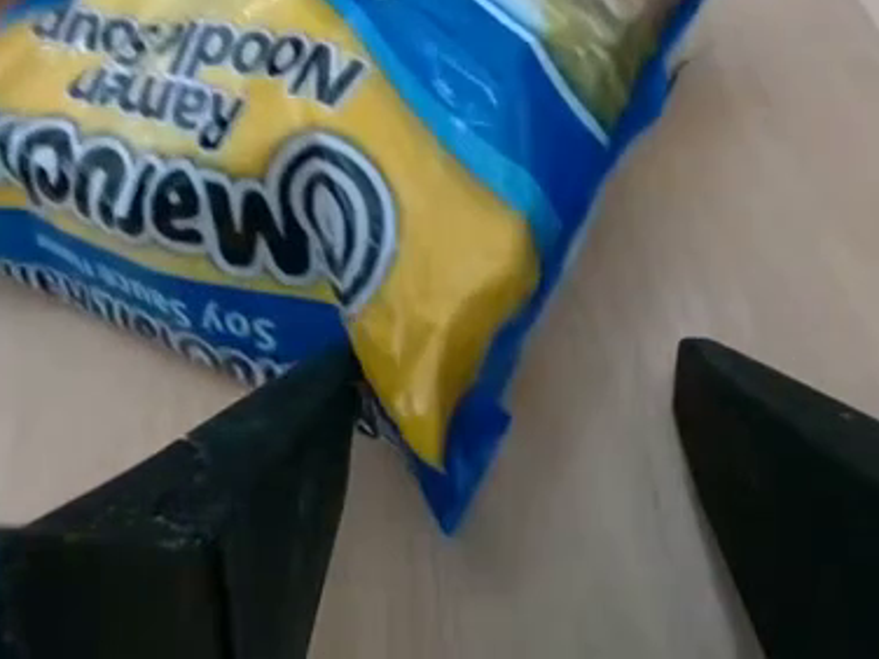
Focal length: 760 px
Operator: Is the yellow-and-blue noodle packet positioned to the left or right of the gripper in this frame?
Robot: left
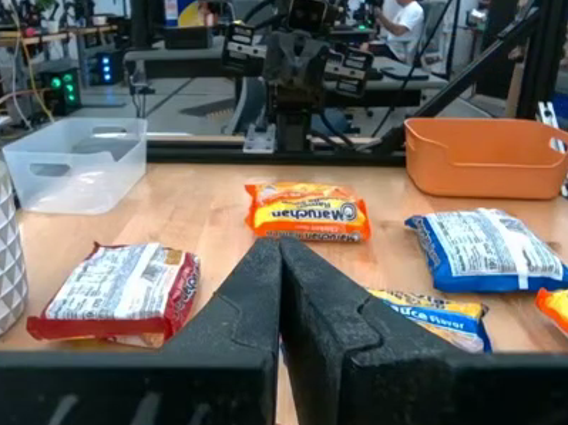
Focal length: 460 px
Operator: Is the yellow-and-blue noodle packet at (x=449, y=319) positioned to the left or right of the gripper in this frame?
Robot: right
